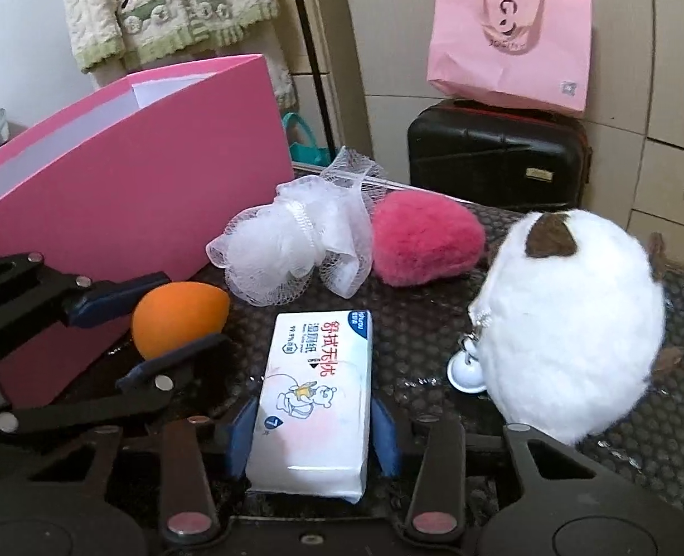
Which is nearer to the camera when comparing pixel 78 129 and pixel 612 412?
pixel 612 412

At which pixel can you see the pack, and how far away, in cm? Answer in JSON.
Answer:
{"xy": [312, 397], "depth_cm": 13.7}

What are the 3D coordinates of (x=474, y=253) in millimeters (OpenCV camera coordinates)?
(67, -13, 202)

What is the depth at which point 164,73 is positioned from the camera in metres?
0.31

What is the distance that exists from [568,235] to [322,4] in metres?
1.18

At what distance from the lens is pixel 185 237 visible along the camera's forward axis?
239mm

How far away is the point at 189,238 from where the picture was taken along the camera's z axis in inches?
9.52

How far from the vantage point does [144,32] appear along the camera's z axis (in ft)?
2.60

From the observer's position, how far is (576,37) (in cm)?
56.5

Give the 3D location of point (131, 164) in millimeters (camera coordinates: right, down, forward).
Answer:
(-109, -62, 193)

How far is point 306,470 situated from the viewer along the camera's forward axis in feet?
0.39

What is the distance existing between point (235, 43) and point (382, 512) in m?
1.23

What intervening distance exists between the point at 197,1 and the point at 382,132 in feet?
2.00

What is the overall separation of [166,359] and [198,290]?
0.05 metres

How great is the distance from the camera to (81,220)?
0.18 meters

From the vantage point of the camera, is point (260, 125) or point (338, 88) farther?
point (338, 88)

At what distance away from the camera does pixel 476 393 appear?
161 mm

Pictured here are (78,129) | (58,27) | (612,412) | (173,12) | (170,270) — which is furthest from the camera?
(58,27)
